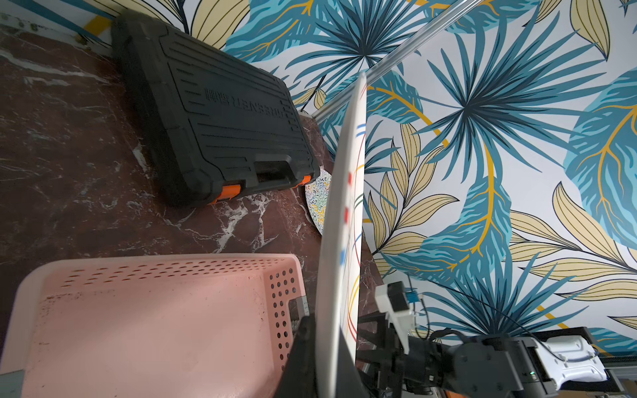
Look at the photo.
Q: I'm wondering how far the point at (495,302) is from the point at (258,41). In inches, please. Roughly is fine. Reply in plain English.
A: Going straight from the point at (258,41) to the point at (495,302) covers 38 in.
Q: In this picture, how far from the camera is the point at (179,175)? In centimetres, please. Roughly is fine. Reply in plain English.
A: Seen from the camera, the point at (179,175) lies at a depth of 29 cm.
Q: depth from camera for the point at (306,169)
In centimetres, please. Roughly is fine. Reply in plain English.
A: The point at (306,169) appears at a camera distance of 53 cm.
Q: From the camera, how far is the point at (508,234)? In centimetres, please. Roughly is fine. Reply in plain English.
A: The distance from the camera to the point at (508,234) is 68 cm.
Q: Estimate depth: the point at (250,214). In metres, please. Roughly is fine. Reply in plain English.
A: The distance from the camera to the point at (250,214) is 0.45 m.
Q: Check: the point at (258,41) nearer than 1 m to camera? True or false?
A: true
